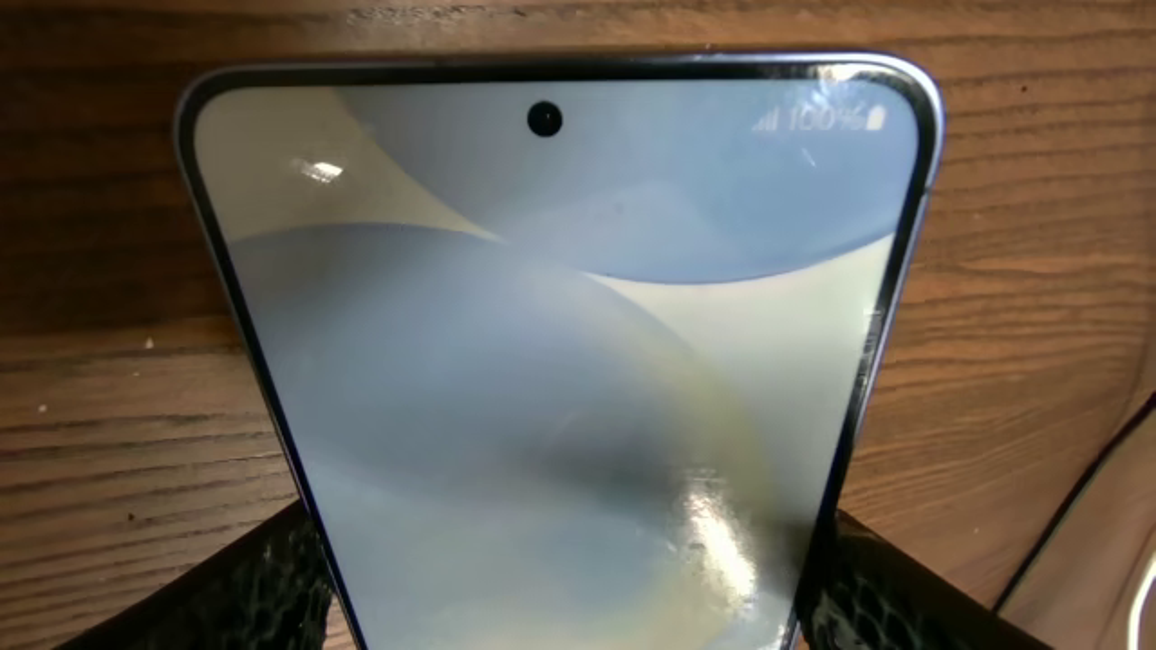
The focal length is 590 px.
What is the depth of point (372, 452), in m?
0.08
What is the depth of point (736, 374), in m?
0.08
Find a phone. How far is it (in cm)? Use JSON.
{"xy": [564, 255], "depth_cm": 6.9}
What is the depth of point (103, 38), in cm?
8.4
